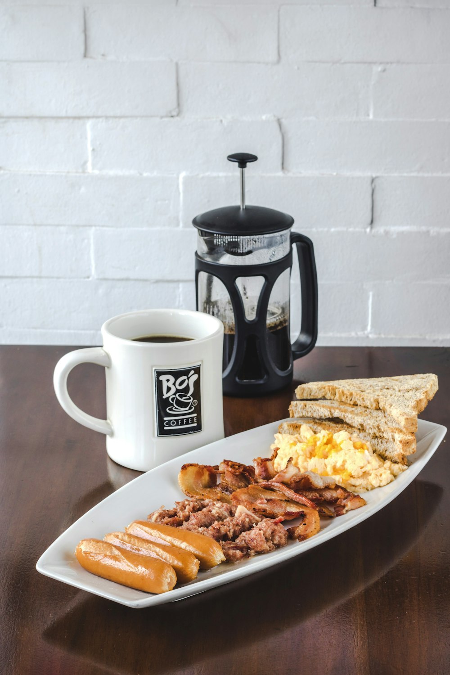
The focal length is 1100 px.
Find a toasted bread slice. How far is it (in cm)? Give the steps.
Location: (379, 395)
Edges: (295, 389), (432, 398)
Size in the image = √((432 − 295)² + (398 − 389)²) = 137 px
True size ≈ 11.1 cm
Depth = focal length × true size ÷ size in the image = 1100 × 11.1 ÷ 137 = 89.1 cm
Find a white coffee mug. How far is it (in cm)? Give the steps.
Location: (153, 384)
Edges: (110, 456), (200, 312)
Size in the image = √((200 − 110)² + (456 − 312)²) = 170 px
True size ≈ 12.9 cm
Depth = focal length × true size ÷ size in the image = 1100 × 12.9 ÷ 170 = 83.5 cm
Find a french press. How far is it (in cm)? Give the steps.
Location: (255, 290)
Edges: (236, 152), (269, 391)
Size in the image = √((269 − 236)² + (391 − 152)²) = 241 px
True size ≈ 21.1 cm
Depth = focal length × true size ÷ size in the image = 1100 × 21.1 ÷ 241 = 96.3 cm
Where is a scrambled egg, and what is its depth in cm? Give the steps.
Location: (335, 458)
Edges: (274, 442), (397, 474)
Size in the image = √((397 − 274)² + (474 − 442)²) = 127 px
True size ≈ 9.3 cm
Depth = focal length × true size ÷ size in the image = 1100 × 9.3 ÷ 127 = 80.6 cm
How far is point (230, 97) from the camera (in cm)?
127.5
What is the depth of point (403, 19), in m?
1.240
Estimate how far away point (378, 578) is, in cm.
72.4
